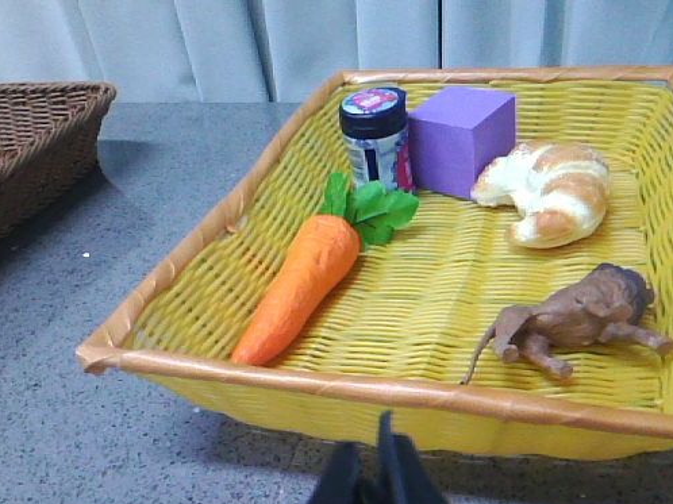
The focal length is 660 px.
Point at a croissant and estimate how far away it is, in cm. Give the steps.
Location: (556, 183)
Edge pixels: (472, 189), (607, 199)
Size in the image = √((607 - 472)² + (199 - 189)²) = 135 px
Physical size ≈ 9.4 cm
Depth = focal length · physical size / size in the image = 660 · 9.4 / 135 = 46.0 cm
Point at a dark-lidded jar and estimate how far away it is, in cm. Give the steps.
Location: (372, 114)
Edge pixels: (371, 87), (378, 180)
Size in the image = √((378 - 371)² + (180 - 87)²) = 93 px
Physical size ≈ 6.5 cm
Depth = focal length · physical size / size in the image = 660 · 6.5 / 93 = 46.1 cm
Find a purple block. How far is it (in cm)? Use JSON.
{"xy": [462, 129], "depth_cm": 46.4}
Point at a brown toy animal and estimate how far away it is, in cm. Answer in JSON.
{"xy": [600, 310], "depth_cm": 33.2}
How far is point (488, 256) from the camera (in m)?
0.446
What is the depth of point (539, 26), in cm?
65.4
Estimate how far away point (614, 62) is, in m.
0.665
